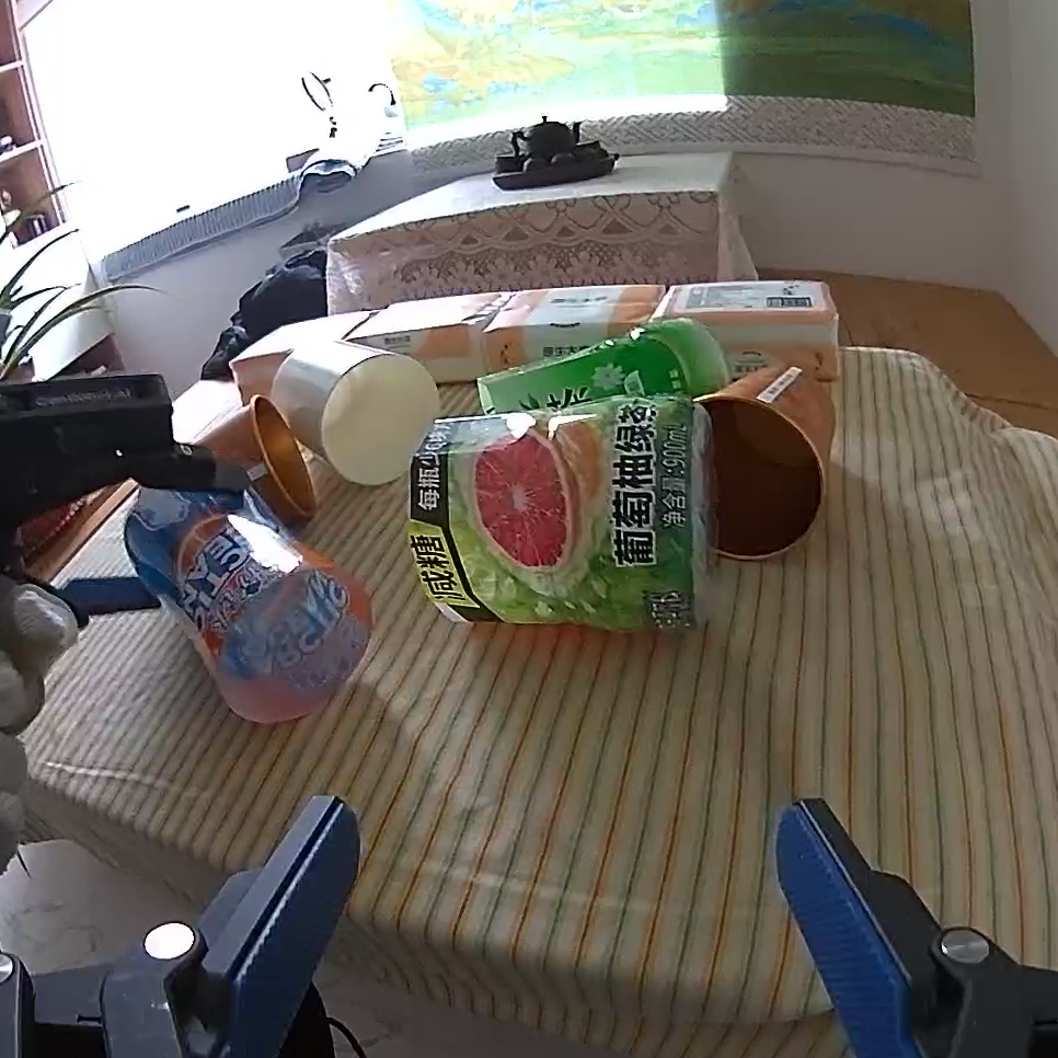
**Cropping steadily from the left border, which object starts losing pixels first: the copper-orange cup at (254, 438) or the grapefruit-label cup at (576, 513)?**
The copper-orange cup.

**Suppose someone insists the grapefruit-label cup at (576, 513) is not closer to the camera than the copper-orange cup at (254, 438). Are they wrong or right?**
Wrong.

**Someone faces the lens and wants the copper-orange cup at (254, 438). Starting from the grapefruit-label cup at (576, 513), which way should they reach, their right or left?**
Right.

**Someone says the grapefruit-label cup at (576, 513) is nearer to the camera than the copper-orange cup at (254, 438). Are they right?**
Yes.

